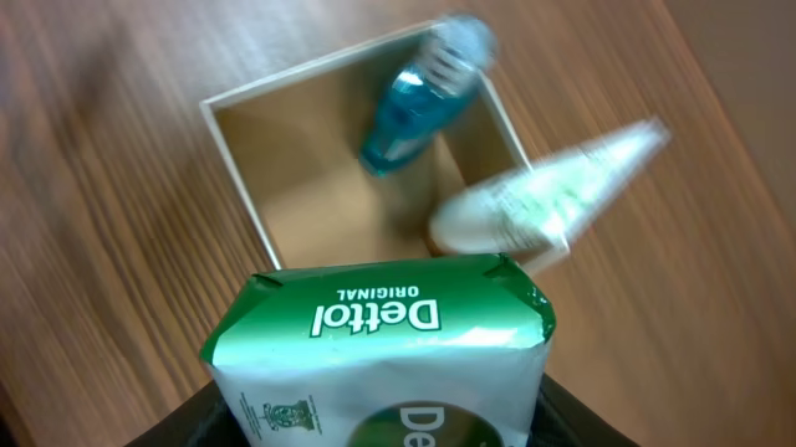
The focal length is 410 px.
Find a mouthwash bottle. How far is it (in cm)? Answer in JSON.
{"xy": [432, 91], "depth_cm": 23.2}
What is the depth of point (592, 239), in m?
0.408
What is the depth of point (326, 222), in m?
0.353
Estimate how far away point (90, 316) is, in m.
0.306
